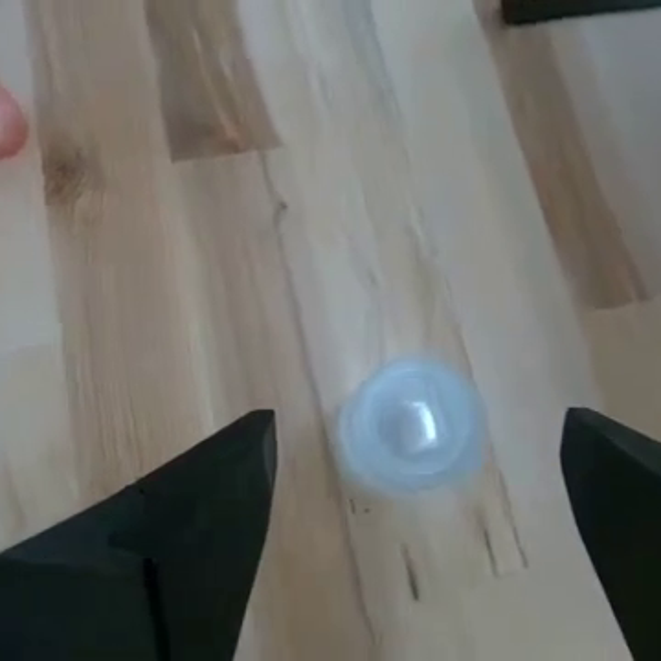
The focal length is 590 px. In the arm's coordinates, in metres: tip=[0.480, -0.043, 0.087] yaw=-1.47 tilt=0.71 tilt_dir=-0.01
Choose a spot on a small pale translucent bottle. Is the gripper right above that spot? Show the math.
Small pale translucent bottle: at (410, 437)
Spot straight below the gripper: (374, 483)
Offset right in the picture ≈ 0.012 m
Offset up in the picture ≈ 0.015 m
Picture right, in the arm's axes = (cos(yaw), sin(yaw)) = (cos(-1.47), sin(-1.47)) = (0.101, -0.995)
Picture up, in the arm's axes = (-sin(yaw), cos(yaw)) = (0.995, 0.101)
Move = offset right × picture right + offset up × picture up = 0.012 × (0.101, -0.995) + 0.015 × (0.995, 0.101) = (0.016, -0.010) m
Goal = tip + move = (0.480, -0.043) + (0.016, -0.010) = (0.496, -0.053) m
Length of the move = √(0.016² + (-0.010)²) = 0.019 m
Lined up (within 0.02 m)? 0.019 < 0.02, so yes
